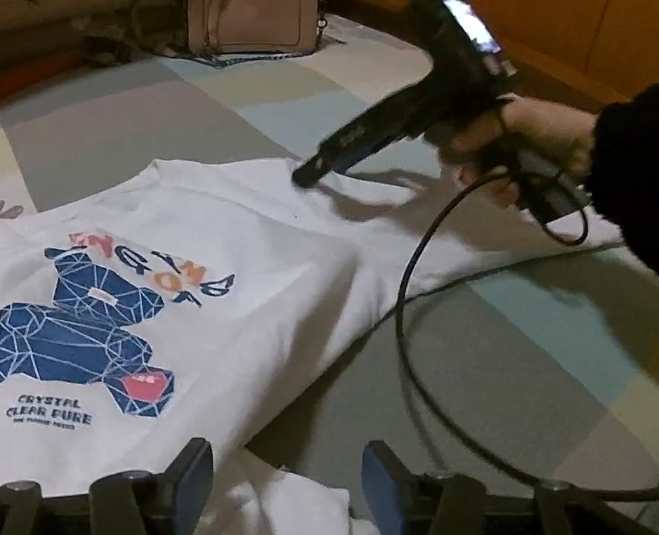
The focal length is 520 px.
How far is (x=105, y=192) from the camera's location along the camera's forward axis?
40.8 cm

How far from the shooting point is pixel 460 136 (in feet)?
1.086

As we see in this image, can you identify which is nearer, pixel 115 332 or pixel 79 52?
pixel 115 332

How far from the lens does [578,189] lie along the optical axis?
319mm

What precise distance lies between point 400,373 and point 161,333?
14.3 centimetres

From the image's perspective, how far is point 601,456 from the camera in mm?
282

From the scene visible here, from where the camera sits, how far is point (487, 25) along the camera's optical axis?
82.1cm

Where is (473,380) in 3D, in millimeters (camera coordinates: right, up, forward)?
(90, -69, 314)

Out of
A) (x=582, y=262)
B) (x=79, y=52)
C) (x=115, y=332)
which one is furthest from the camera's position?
(x=79, y=52)

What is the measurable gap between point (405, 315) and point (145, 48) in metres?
0.613

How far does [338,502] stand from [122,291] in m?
0.164

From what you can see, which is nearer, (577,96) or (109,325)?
(109,325)

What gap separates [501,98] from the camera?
0.315 metres

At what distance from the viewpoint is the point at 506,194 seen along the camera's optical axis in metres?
0.335

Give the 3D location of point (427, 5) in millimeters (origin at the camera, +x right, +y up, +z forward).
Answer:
(67, 174, 314)

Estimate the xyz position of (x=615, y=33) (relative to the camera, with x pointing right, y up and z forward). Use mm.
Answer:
(438, 366, 657)

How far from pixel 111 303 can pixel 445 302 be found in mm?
224

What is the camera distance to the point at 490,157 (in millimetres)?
330

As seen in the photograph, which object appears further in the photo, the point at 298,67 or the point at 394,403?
the point at 298,67

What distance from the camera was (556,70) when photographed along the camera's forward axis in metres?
0.740

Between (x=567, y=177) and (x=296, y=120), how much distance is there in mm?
332

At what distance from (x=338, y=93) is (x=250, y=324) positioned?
1.574 feet

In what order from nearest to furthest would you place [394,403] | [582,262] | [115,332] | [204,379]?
1. [204,379]
2. [115,332]
3. [394,403]
4. [582,262]
